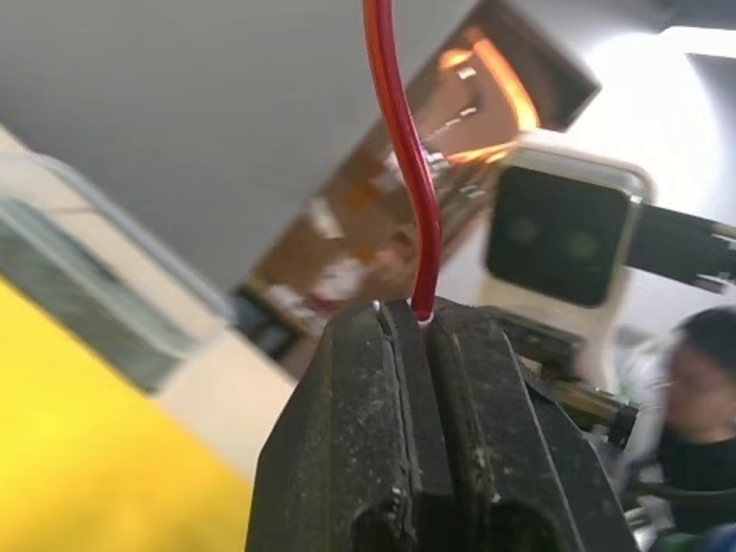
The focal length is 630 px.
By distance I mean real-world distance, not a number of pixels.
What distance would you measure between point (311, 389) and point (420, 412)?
0.041 feet

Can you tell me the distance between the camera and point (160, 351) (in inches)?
16.39

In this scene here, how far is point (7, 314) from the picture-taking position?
0.376 metres

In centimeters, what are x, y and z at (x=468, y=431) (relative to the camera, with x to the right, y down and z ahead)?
(1.0, 1.5, 6.4)

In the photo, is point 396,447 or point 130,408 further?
point 130,408

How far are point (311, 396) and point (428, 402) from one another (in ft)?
0.042

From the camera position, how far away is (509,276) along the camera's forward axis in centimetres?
20.9

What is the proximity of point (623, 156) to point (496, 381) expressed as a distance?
0.146m

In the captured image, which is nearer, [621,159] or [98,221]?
[621,159]

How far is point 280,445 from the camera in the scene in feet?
0.224

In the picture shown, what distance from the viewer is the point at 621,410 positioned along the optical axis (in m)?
0.184

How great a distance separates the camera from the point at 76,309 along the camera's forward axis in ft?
1.352

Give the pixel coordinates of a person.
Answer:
(714, 368)

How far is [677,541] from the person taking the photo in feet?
1.119

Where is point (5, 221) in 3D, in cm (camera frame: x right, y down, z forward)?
(-23.6, -3.6, 40.1)

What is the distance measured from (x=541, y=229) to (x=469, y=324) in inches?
5.00

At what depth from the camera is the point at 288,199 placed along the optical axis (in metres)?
0.841

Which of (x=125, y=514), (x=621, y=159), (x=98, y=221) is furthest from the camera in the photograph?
(x=98, y=221)
